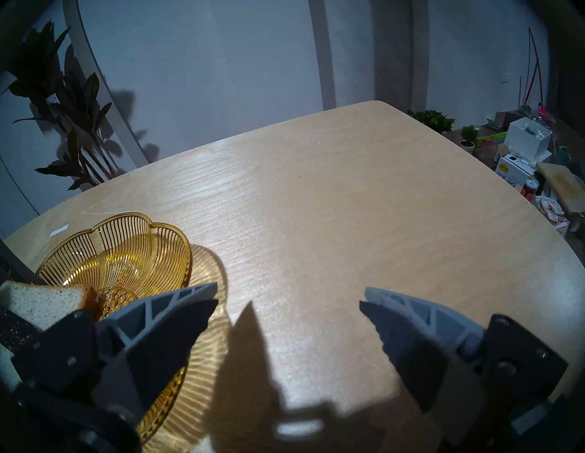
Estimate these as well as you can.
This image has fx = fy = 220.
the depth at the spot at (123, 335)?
0.06 metres
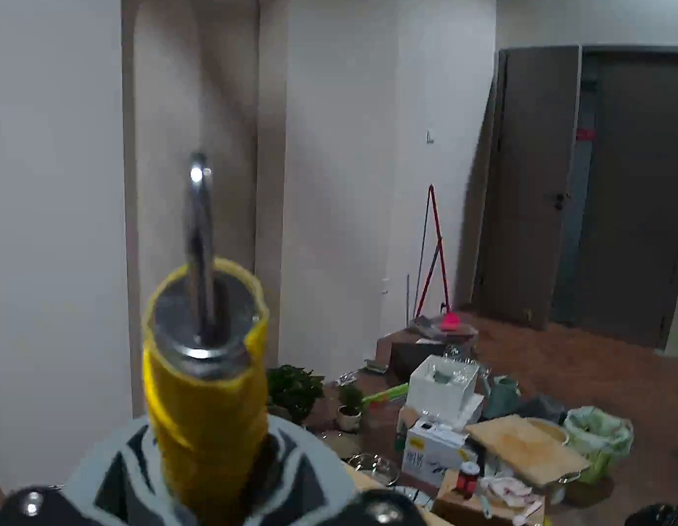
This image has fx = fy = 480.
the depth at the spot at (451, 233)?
4.03 metres
